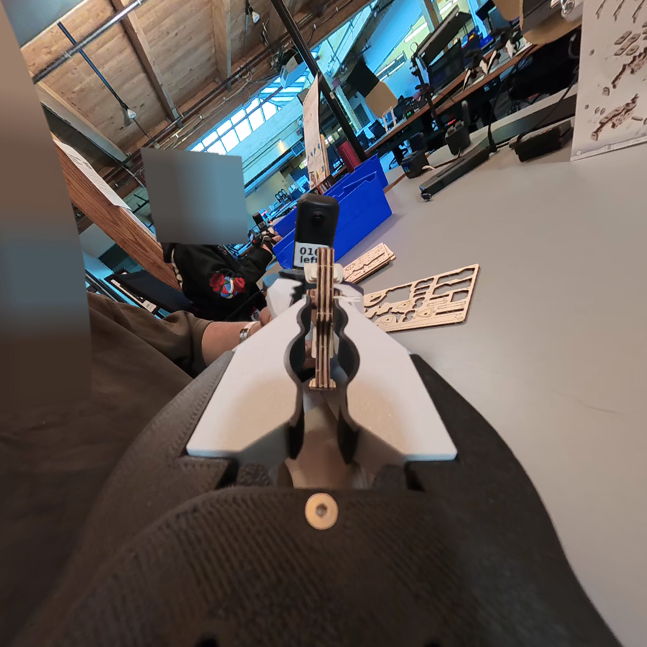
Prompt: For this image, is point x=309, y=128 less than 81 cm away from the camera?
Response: Nope.

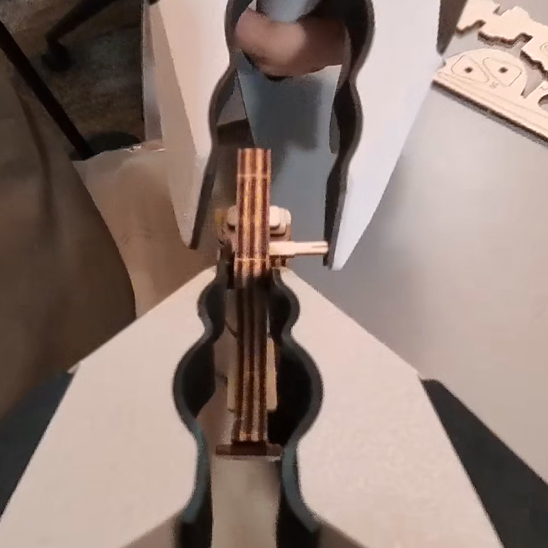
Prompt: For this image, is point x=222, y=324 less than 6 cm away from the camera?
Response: Nope.

